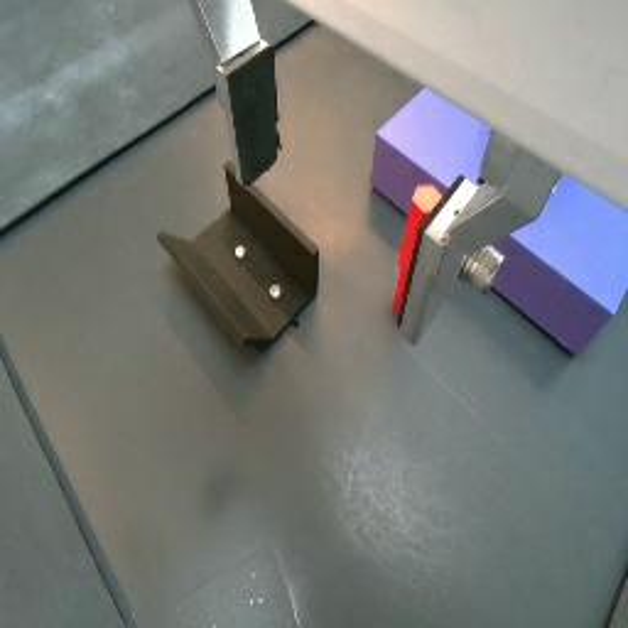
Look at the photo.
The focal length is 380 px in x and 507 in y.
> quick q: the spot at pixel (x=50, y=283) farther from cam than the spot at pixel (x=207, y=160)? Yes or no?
no
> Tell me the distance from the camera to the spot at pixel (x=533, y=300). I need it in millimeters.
328
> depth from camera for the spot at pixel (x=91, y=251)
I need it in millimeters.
380
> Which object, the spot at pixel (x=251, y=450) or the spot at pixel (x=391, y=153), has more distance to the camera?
spot at pixel (x=391, y=153)
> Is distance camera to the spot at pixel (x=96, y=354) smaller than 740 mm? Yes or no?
yes
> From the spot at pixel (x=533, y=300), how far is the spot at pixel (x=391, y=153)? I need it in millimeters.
163
